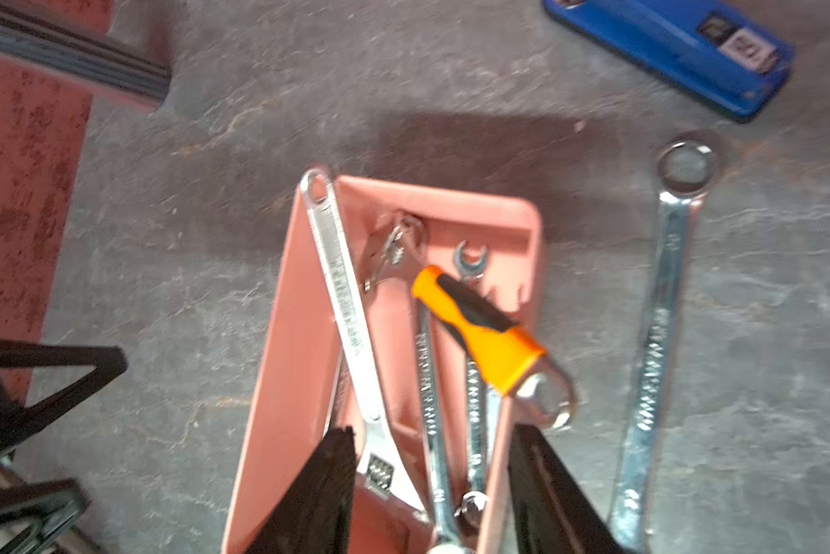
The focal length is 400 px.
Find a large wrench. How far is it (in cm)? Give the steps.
Location: (382, 474)
Edges: (303, 176), (408, 552)
Size in the image = √((408 − 303)² + (552 − 176)²) = 390 px
Real size ≈ 24.7 cm
Depth = focal length × real size / size in the image = 400 × 24.7 / 390 = 25.3 cm
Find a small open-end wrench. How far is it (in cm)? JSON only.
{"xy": [478, 449], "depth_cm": 26.3}
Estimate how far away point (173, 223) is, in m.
0.449
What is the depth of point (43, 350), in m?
0.224
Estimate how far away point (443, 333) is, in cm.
29.0
